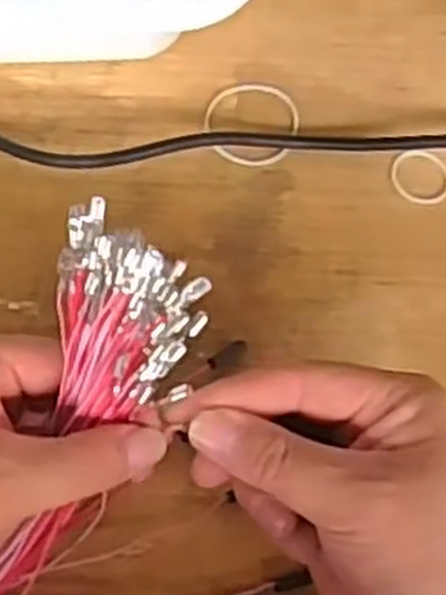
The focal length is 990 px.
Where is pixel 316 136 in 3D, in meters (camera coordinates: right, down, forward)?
(0.046, -0.080, 0.504)

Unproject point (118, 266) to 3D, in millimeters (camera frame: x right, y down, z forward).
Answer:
(-35, -10, 334)

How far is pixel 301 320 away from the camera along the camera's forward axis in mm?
466

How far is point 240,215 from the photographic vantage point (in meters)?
0.48

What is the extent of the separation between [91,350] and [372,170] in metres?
0.21

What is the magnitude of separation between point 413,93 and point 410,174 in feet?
0.16

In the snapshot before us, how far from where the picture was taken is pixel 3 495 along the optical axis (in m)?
0.32

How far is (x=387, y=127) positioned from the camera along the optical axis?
0.51 meters

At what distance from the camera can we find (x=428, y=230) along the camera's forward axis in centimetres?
49.3

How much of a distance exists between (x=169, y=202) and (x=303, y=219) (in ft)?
0.21

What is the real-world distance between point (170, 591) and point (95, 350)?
0.13 metres

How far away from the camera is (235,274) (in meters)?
0.47

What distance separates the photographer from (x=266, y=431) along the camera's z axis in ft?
1.15

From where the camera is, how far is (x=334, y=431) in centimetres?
36.8

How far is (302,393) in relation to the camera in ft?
1.19

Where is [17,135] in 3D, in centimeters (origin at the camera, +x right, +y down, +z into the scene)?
(-10.0, -7.9, 47.8)

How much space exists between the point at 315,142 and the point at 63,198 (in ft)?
0.42
